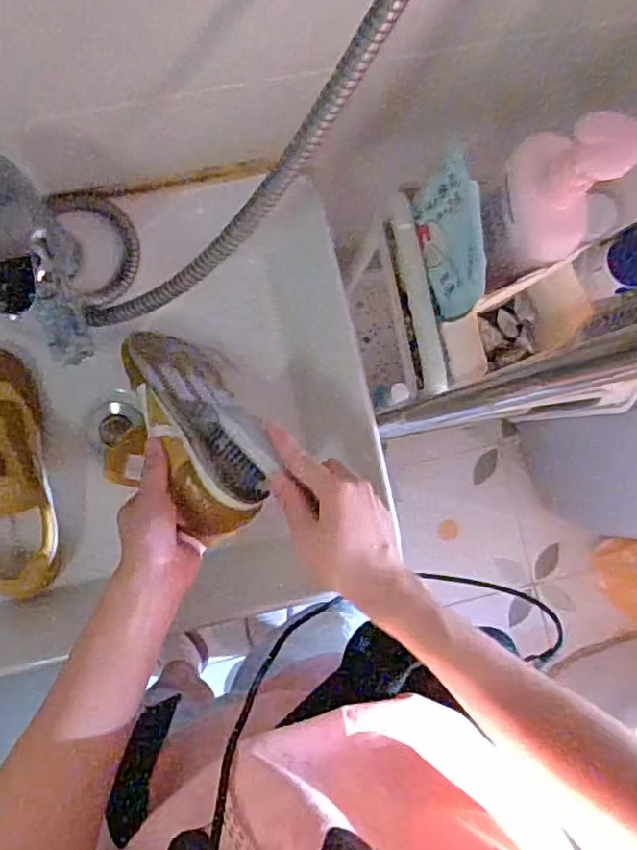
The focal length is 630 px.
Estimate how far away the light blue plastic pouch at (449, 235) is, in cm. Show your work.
Opposite edges: (442, 160), (462, 318)
Physical size ≈ 11.1 cm
Size in the image = √((462 − 442)² + (318 − 160)²) = 159 px
Depth = focal length × physical size / size in the image = 630 × 11.1 / 159 = 44.0 cm
